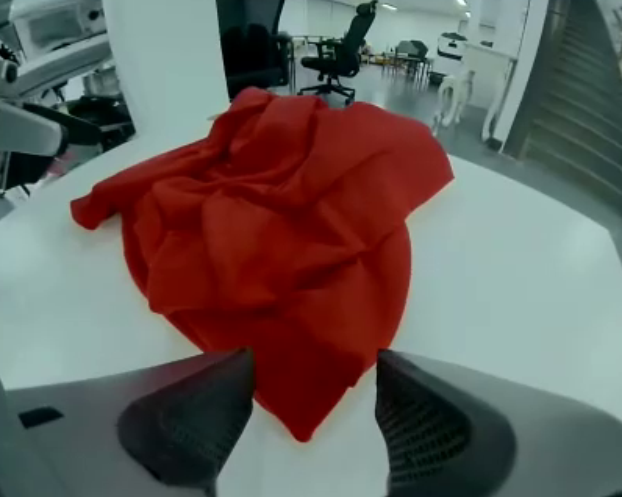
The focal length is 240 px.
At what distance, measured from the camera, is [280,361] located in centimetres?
11.3

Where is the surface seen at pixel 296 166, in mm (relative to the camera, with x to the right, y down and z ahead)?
(-13, -71, 197)

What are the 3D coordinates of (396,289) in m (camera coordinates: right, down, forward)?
(0.053, 0.026, 0.141)

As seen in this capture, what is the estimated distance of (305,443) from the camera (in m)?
0.100

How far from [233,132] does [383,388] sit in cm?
28.8

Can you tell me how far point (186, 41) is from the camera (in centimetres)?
43.5

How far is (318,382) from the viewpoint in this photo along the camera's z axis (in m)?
0.107

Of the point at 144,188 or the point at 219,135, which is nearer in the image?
the point at 144,188

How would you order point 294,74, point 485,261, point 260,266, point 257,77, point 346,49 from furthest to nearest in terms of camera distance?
point 294,74 > point 346,49 > point 257,77 > point 485,261 > point 260,266

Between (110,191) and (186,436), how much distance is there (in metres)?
0.234

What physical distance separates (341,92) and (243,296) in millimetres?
2675

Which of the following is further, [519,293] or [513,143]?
[513,143]

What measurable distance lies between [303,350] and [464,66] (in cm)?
237.9

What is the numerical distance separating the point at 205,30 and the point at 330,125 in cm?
60.0

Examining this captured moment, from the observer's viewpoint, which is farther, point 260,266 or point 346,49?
point 346,49

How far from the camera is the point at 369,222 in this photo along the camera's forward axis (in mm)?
165

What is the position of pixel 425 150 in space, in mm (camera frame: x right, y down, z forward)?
(108, -91, 197)

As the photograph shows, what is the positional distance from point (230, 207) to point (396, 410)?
0.492 feet

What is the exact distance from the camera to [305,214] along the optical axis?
0.170 meters

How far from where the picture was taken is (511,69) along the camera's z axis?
1.207 m

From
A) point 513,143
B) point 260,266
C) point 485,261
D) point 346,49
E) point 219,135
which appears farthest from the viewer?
point 346,49

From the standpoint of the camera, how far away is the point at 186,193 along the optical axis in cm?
17.5

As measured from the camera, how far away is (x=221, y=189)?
0.577 feet
